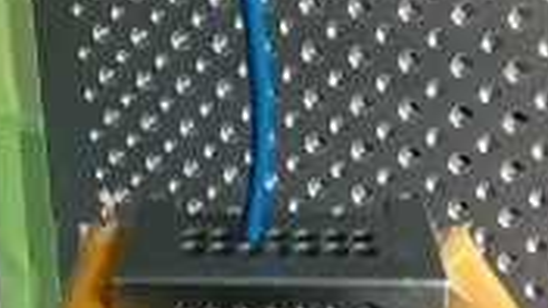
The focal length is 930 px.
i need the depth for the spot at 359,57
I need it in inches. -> approximately 14.5 in
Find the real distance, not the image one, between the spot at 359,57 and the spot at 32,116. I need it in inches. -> approximately 6.7 in
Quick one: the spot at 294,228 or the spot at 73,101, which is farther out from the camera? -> the spot at 73,101
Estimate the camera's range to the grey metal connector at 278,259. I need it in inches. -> approximately 4.6 in
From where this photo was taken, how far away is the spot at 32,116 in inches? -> approximately 17.6 in
